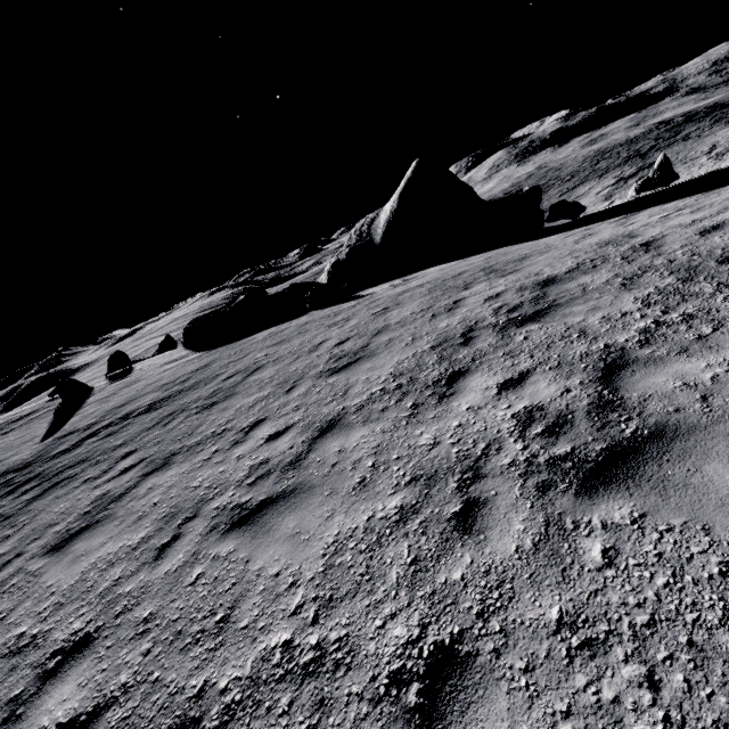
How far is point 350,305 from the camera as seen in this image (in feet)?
48.5

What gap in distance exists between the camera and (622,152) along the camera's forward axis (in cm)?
5203

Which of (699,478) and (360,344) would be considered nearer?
(699,478)

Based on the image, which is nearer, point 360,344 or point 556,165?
point 360,344

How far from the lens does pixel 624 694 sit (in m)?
1.98

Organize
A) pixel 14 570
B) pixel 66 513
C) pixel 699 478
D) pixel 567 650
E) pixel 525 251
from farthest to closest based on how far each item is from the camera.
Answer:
pixel 525 251 > pixel 66 513 > pixel 14 570 > pixel 699 478 > pixel 567 650

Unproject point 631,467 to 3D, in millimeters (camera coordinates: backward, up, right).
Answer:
(-3162, -894, 2317)

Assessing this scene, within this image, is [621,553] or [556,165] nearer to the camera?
[621,553]

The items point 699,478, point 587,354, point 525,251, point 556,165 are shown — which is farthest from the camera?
point 556,165

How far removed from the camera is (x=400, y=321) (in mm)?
9719

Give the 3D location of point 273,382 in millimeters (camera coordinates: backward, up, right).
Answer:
(-9477, -459, -2354)

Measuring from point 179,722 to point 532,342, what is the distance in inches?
239

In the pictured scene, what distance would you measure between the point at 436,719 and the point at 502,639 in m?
0.62

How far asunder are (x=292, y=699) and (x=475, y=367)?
4.70m

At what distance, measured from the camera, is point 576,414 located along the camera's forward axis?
4.01 metres

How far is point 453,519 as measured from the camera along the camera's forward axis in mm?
3436

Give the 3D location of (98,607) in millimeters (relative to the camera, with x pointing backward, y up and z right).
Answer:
(-4426, -2953, -3229)

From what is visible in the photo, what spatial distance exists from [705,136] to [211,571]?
6300cm

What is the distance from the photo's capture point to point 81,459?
10281 millimetres

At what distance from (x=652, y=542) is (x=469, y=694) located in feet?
5.32

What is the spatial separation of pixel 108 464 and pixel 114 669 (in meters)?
6.75

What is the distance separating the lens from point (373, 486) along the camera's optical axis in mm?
4309

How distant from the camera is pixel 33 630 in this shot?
14.9ft
